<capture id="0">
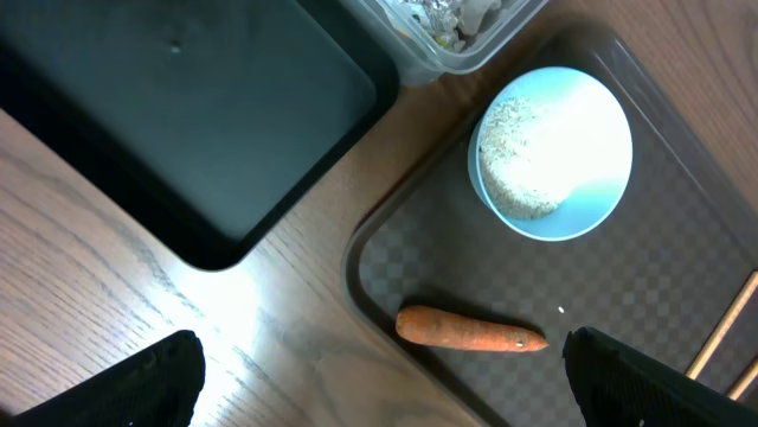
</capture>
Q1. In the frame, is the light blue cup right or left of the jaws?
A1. right

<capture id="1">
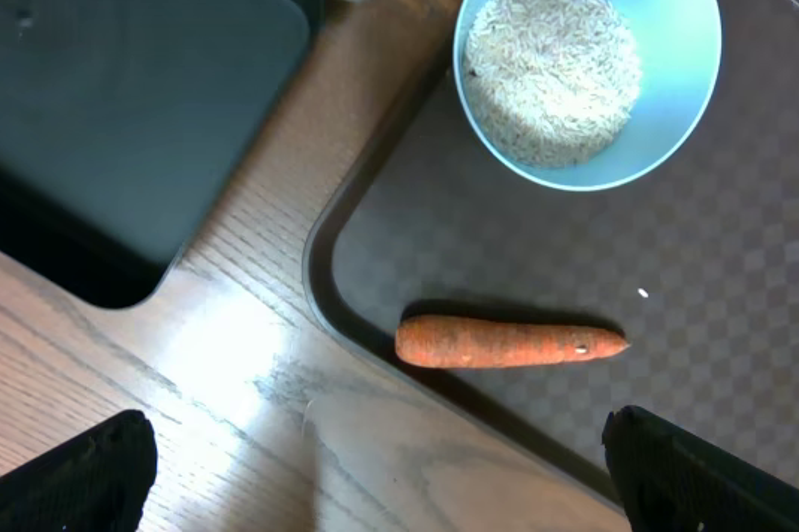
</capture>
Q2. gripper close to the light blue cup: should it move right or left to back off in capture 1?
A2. left

